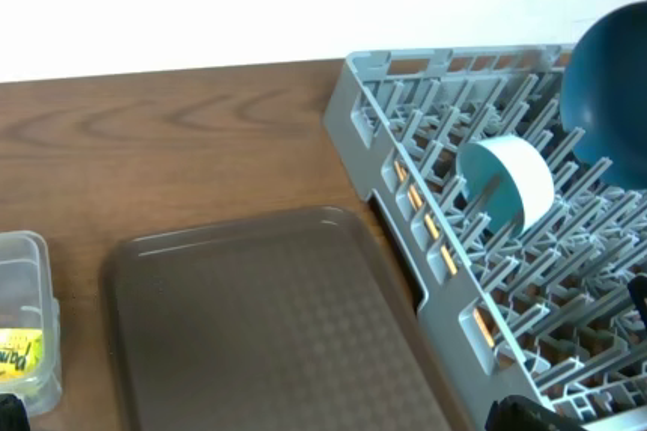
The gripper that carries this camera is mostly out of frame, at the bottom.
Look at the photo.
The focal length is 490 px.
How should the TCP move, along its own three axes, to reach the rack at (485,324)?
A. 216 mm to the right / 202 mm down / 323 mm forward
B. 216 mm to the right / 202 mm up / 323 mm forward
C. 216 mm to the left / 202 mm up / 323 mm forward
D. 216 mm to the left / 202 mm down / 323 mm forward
A.
